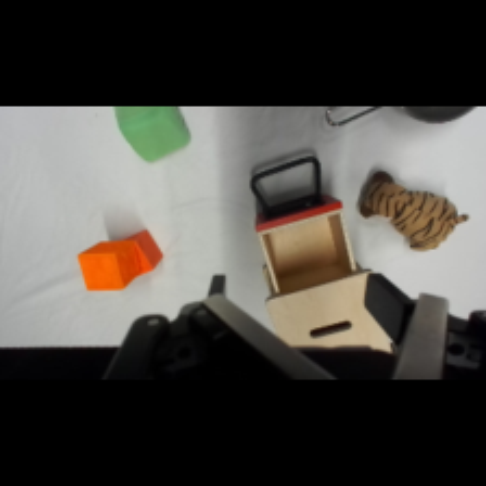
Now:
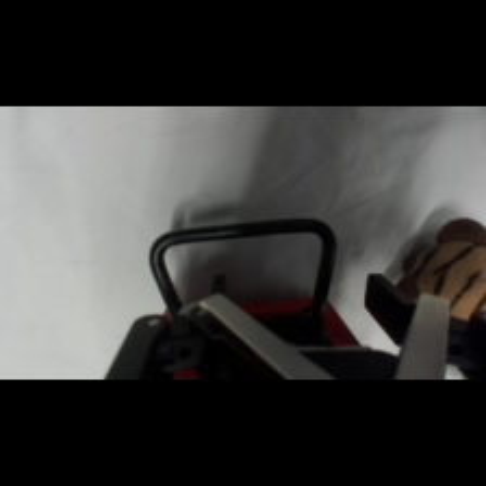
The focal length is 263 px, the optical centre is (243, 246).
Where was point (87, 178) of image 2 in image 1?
[220, 199]
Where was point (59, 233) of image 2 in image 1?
[213, 223]
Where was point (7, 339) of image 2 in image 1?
[200, 272]
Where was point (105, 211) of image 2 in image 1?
[229, 209]
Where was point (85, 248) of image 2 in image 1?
[224, 226]
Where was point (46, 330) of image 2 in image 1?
[215, 265]
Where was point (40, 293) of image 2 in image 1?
[210, 250]
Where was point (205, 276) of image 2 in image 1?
hidden
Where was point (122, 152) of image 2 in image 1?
[231, 185]
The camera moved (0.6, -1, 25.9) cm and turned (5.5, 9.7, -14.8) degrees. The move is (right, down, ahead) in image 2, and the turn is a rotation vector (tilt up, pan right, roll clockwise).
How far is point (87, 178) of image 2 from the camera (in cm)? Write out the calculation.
Same point in image 1: (220, 199)
Lens distortion: small
With the camera's turn undone = (220, 199) rotated by (-5.5, -9.7, 14.8) degrees = (185, 213)
Disparity in x = 185 - 87 = 98 px
Pixels from centre = 185 - 243 = -58 px
Depth = (focal length * move right - pixels from centre * move ahead) / disparity = (263 * 0.6 - (-58) * 25.9) / 98 = (157.8 - (-1502.2)) / 98 = 1660 / 98 = 16.9 cm
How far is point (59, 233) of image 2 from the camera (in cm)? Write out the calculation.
Same point in image 1: (213, 223)
Lens distortion: small
With the camera's turn undone = (213, 223) rotated by (-5.5, -9.7, 14.8) degrees = (171, 235)
Disparity in x = 171 - 59 = 112 px
Pixels from centre = 171 - 243 = -72 px
Depth = (focal length * move right - pixels from centre * move ahead) / disparity = (263 * 0.6 - (-72) * 25.9) / 112 = (157.8 - (-1864.8)) / 112 = 2022.6 / 112 = 18.1 cm
